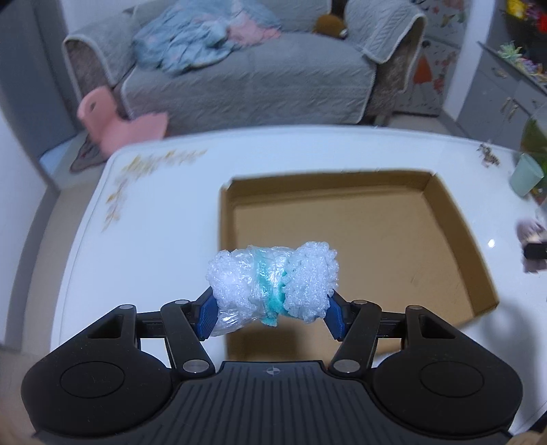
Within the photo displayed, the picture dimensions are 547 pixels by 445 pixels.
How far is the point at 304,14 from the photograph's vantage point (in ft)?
3.476

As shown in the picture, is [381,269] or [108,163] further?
[108,163]

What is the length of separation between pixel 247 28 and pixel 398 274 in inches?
50.74

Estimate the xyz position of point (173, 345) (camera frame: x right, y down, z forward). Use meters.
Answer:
(-0.030, 0.034, 0.066)

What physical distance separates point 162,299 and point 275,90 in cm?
100.8

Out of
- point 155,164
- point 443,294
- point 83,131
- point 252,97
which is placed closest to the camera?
point 443,294

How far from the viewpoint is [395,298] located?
0.280 m

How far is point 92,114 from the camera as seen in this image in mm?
698

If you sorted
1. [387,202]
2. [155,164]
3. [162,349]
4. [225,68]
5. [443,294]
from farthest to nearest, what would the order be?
[225,68], [155,164], [387,202], [443,294], [162,349]

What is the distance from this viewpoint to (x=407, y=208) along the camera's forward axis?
355 mm

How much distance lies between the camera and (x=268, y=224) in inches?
13.05

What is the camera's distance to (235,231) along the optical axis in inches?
12.76

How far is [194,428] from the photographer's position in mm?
37

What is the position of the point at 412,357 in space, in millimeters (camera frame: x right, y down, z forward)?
(40, 36, 58)

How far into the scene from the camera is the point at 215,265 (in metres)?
0.117

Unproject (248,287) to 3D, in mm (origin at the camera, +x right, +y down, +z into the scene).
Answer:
(-11, 25, 109)

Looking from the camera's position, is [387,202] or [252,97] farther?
[252,97]

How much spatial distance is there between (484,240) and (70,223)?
4.918 ft

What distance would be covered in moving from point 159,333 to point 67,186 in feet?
5.106

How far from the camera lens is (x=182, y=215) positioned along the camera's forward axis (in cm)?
35.6

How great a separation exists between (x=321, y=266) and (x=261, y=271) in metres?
0.027

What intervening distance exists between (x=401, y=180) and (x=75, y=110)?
203.3 cm
